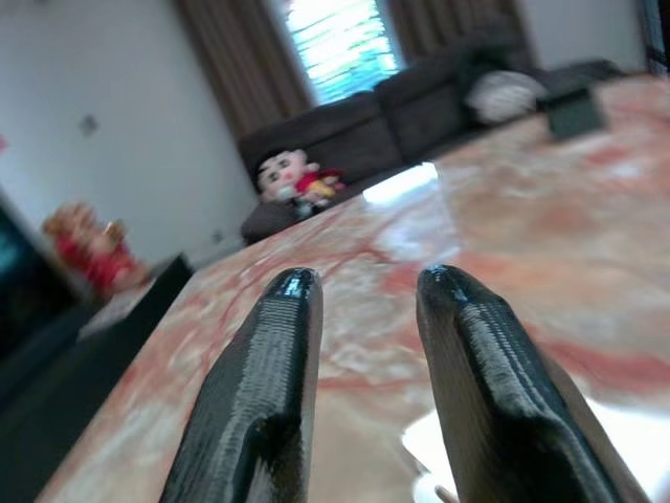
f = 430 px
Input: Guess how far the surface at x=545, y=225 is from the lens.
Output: Around 40.0 cm
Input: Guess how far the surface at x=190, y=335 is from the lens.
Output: Around 55.1 cm
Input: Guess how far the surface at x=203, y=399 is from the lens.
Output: Around 6.0 cm
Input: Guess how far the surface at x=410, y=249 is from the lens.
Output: Around 48.5 cm
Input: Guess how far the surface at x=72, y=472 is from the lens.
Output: Around 38.5 cm
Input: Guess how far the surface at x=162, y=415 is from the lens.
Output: Around 40.0 cm
